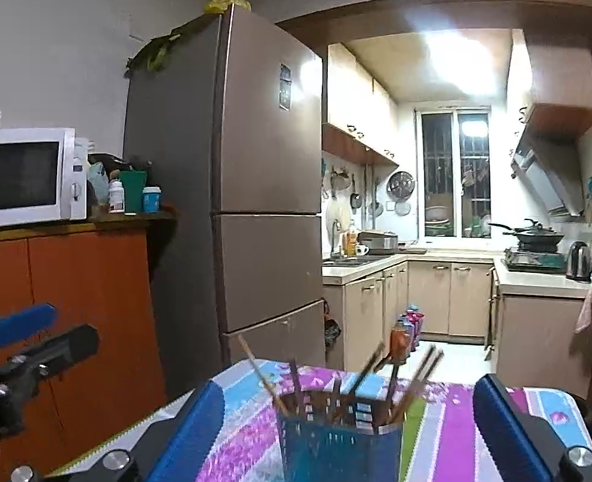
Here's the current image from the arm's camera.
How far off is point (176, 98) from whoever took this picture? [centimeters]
117.2 centimeters.

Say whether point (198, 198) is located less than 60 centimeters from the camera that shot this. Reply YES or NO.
NO.

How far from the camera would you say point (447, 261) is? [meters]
2.999 meters.

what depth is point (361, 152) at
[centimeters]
299.3 centimeters.

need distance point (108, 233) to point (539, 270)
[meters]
2.183 meters.

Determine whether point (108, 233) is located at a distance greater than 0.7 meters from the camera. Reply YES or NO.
YES.

